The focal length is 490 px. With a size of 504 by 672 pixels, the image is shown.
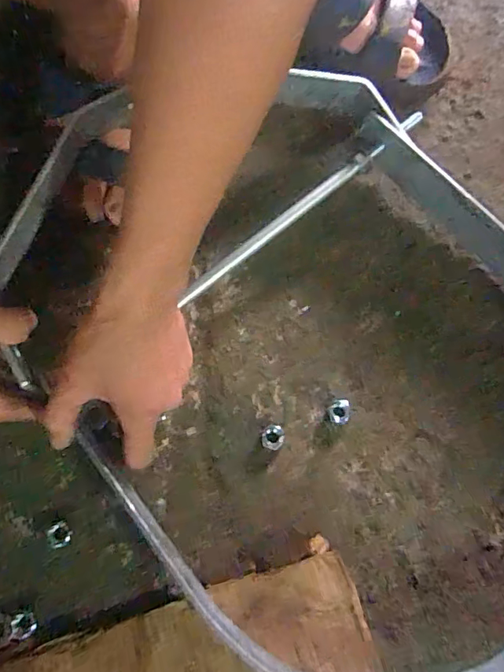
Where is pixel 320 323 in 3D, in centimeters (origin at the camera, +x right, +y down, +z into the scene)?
(6.4, -1.2, 45.9)

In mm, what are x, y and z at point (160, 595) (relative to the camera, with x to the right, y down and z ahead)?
(-71, 201, 382)

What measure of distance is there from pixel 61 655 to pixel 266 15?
1.441ft

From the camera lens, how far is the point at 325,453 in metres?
0.416

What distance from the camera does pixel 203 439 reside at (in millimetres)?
419

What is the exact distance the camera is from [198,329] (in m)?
0.450

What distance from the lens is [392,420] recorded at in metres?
0.430

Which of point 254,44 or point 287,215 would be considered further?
point 287,215

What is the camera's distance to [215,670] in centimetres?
36.6

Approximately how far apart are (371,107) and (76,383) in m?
0.364

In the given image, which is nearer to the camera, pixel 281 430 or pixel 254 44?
pixel 254 44

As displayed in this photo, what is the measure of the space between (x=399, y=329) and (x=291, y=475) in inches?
6.66

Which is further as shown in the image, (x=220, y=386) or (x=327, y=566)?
(x=220, y=386)

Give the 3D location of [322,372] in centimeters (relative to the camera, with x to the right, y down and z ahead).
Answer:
(6.3, 3.3, 43.8)

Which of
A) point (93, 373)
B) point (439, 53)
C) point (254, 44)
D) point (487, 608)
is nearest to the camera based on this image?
point (254, 44)

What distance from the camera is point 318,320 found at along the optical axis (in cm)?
45.9

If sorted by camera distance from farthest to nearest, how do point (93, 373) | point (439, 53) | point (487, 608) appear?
point (439, 53)
point (487, 608)
point (93, 373)

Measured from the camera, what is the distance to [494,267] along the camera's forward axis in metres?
0.449

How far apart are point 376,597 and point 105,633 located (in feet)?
0.685

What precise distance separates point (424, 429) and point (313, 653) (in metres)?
0.197

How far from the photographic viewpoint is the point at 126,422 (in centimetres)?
36.2

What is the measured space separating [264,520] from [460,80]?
18.95 inches

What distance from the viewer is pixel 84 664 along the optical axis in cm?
36.3
